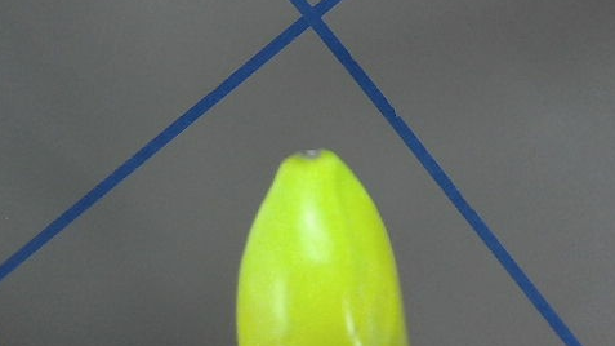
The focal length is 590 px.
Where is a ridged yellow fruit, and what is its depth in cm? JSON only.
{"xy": [321, 327], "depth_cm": 12.5}
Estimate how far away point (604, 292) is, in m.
0.487
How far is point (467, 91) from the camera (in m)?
0.467
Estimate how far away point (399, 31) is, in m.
0.462
